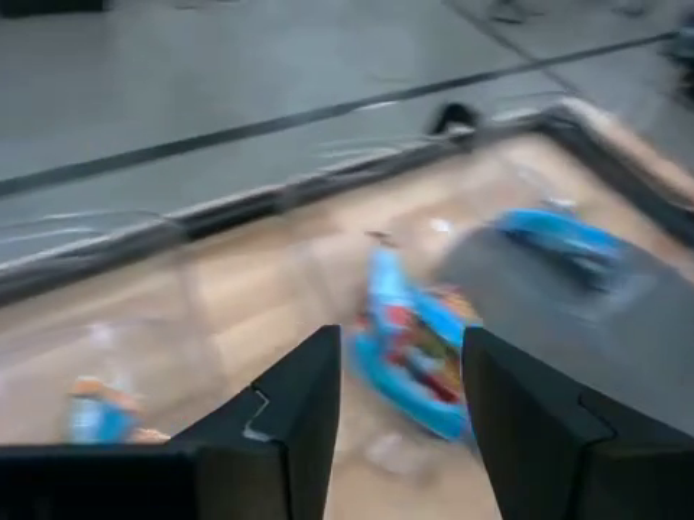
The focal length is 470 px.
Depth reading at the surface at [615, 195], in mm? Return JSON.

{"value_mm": 612}

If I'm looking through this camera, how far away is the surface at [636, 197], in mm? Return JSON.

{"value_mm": 619}

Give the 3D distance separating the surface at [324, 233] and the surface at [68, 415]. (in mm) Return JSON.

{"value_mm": 262}

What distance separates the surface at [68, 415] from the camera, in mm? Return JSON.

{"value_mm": 319}

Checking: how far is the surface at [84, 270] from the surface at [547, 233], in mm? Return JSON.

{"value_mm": 453}

